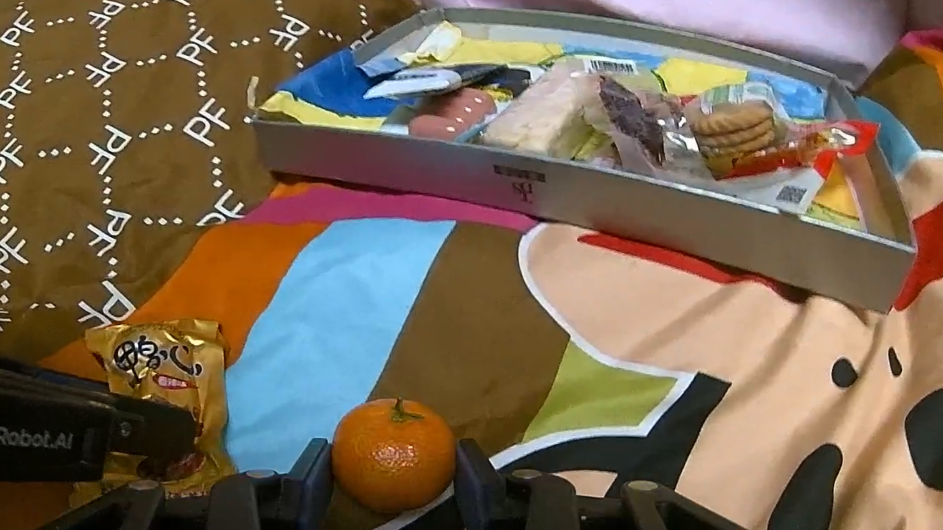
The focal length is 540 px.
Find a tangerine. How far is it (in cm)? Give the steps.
Pixel: (393, 455)
Opposite edges: (393, 398), (393, 515)
Apparent size = 515 - 398 = 117 px
Actual size ≈ 3.1 cm
Distance from the camera = focal length * actual size / apparent size = 540 * 3.1 / 117 = 14.3 cm
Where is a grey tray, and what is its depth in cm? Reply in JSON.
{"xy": [538, 182], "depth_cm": 22.4}
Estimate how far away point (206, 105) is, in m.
0.33
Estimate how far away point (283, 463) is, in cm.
18.9
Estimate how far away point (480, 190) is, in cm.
24.6
